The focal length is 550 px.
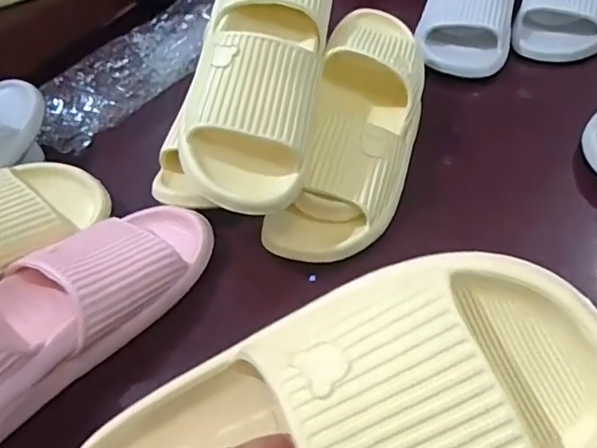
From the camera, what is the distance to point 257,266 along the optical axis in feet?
1.503

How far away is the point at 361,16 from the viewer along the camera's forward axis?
565mm

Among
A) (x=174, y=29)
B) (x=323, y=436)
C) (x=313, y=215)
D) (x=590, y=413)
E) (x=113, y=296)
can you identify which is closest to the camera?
(x=323, y=436)

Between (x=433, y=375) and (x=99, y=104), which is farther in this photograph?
(x=99, y=104)

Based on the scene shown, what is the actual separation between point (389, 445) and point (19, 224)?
0.361m

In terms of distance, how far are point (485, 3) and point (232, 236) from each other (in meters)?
0.408

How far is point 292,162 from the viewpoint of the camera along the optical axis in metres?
0.418

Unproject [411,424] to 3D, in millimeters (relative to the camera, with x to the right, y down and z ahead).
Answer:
(42, 73, 206)

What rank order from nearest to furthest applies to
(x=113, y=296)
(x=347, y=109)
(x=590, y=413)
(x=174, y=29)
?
(x=590, y=413), (x=113, y=296), (x=347, y=109), (x=174, y=29)

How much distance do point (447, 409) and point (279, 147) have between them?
25.2cm

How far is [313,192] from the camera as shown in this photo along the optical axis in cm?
44.3

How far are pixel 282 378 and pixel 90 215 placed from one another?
1.054 feet

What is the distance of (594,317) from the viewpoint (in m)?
0.228

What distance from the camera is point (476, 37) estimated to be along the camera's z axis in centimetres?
63.3

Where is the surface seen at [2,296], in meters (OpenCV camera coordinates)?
(-0.212, 0.050, 0.409)

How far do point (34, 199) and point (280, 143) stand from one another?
0.705ft

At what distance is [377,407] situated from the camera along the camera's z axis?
208mm

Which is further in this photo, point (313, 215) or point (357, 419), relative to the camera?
point (313, 215)

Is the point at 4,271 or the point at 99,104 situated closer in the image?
the point at 4,271

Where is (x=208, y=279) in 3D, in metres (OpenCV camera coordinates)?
(-0.071, 0.044, 0.450)

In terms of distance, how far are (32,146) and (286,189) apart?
28.9cm

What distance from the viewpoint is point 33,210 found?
0.457 meters

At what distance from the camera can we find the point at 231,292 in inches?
17.76
